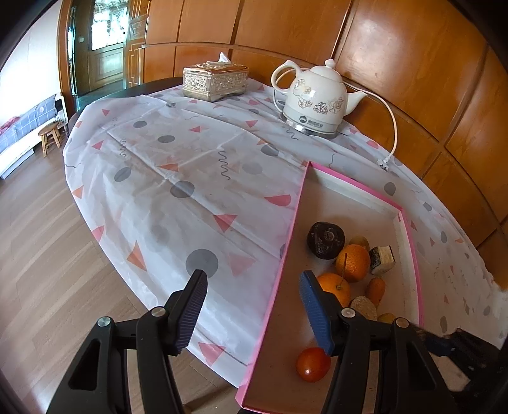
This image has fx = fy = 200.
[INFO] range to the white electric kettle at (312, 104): 14 inches
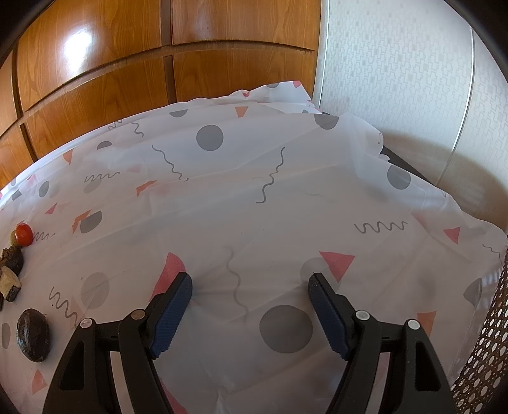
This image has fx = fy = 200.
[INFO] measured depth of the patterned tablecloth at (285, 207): 6 inches
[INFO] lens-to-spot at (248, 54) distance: 13 inches
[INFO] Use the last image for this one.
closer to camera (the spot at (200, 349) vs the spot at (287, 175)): the spot at (200, 349)
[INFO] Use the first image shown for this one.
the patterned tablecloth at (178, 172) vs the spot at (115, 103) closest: the patterned tablecloth at (178, 172)
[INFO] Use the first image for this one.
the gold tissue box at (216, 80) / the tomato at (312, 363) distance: 22 inches
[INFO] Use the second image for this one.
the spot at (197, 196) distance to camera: 7 inches
